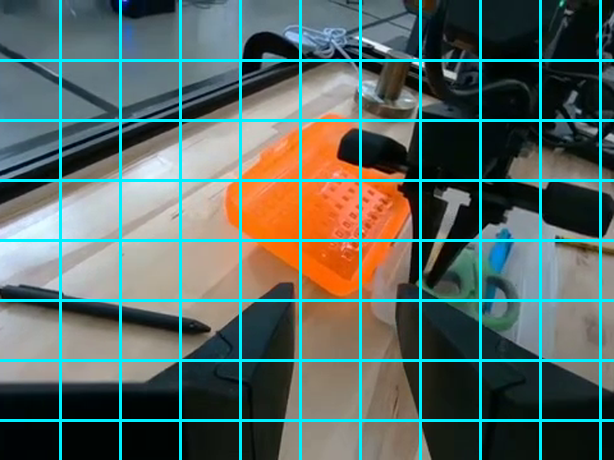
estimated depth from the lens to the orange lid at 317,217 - 39.2 cm
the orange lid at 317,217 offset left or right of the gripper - left: 0.7 cm
